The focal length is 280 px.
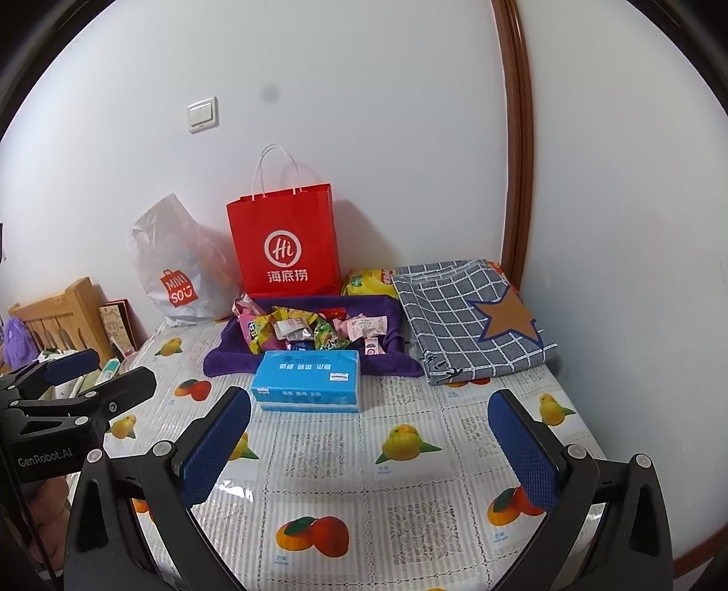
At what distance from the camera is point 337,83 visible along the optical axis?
0.49 m

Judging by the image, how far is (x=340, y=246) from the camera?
702mm

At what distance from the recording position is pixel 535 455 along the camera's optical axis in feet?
0.23

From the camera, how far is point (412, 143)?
1.906ft

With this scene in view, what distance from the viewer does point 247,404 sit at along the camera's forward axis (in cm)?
10.5

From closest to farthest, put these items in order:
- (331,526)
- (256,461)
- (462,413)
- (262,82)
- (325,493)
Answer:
(331,526) → (325,493) → (256,461) → (462,413) → (262,82)

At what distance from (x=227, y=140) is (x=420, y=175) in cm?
49.3

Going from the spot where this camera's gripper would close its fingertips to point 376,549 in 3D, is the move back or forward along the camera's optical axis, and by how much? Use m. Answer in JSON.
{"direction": "forward", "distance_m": 0.090}

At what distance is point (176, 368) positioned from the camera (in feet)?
1.55

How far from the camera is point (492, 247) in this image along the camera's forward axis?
28.45 inches

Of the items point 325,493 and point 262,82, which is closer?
point 325,493

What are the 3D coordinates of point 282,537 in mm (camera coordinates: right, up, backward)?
(-99, -258, -228)

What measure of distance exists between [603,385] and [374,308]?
51.8 centimetres

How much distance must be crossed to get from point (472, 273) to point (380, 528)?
55.0 centimetres

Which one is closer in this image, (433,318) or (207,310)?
(433,318)

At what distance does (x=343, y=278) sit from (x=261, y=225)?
26.9 cm

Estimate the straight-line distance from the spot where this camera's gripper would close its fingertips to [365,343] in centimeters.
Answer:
37.3

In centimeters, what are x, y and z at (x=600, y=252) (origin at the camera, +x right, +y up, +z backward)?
(43.7, 10.9, -39.0)

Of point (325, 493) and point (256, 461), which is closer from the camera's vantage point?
point (325, 493)

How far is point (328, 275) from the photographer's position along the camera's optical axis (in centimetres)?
60.7

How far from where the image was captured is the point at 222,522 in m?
0.23

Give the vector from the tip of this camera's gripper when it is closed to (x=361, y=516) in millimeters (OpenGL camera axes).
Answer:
(-11, -200, -128)

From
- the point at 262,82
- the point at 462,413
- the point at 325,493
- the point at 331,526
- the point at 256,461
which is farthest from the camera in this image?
the point at 262,82

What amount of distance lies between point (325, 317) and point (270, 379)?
0.669 ft

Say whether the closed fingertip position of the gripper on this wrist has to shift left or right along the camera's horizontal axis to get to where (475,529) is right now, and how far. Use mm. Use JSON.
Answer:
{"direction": "right", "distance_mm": 118}

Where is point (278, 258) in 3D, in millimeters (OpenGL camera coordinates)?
(-201, 112, -586)

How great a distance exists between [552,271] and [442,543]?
0.60m
